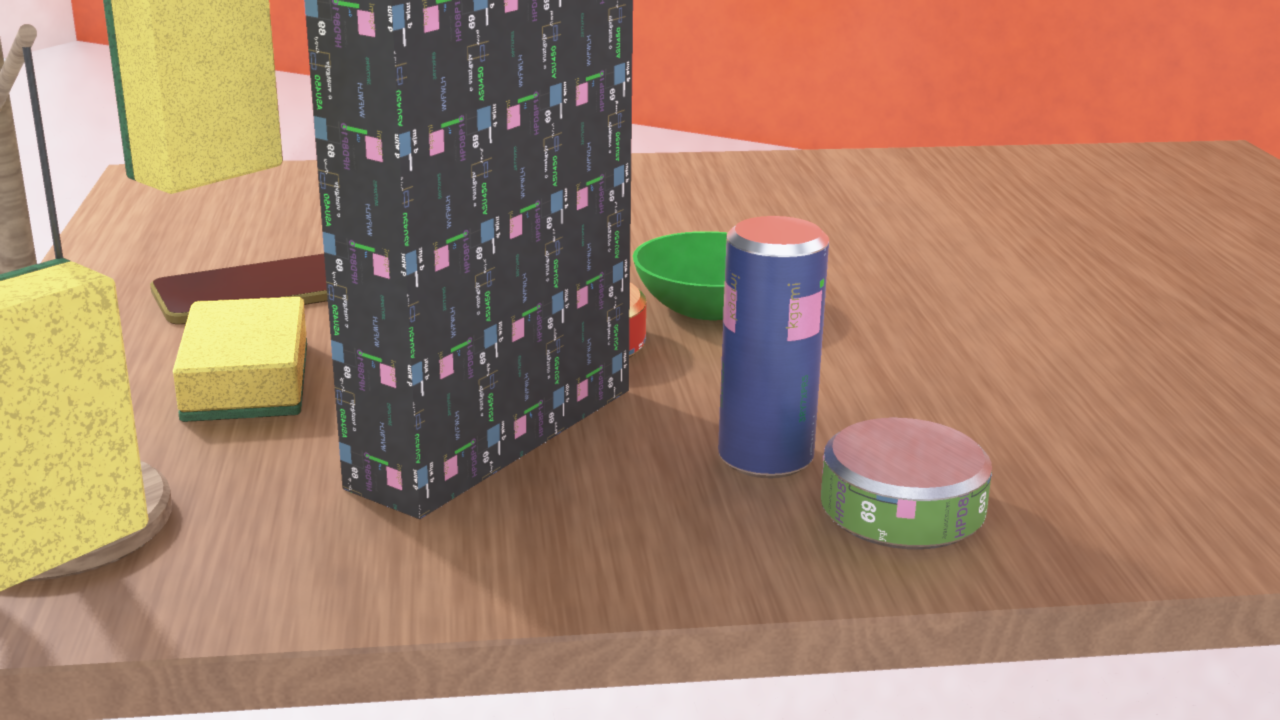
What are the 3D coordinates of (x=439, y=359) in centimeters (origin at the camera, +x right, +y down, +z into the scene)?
(-10.0, 0.0, 74.0)

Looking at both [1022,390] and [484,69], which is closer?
[484,69]

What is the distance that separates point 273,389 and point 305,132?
130.63 inches

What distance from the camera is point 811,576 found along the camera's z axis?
0.716m

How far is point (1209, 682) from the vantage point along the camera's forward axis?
1835mm

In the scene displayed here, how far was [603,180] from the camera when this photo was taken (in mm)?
823

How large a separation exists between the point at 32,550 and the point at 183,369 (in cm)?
29.5

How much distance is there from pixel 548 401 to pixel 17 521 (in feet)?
1.100

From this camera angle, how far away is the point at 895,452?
2.490 feet

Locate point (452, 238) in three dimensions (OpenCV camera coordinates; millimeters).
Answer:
(-92, -59, 726)

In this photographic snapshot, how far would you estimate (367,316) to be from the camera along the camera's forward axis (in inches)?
28.71

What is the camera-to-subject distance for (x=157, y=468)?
2.643 ft

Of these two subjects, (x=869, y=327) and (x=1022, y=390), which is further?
(x=869, y=327)

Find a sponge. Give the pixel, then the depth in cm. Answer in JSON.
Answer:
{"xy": [242, 360], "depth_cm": 85.6}

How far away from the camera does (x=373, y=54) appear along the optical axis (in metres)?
0.668

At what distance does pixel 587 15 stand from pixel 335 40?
0.494ft

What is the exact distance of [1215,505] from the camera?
78.5cm

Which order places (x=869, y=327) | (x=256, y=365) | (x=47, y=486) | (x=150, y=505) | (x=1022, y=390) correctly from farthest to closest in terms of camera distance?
1. (x=869, y=327)
2. (x=1022, y=390)
3. (x=256, y=365)
4. (x=150, y=505)
5. (x=47, y=486)
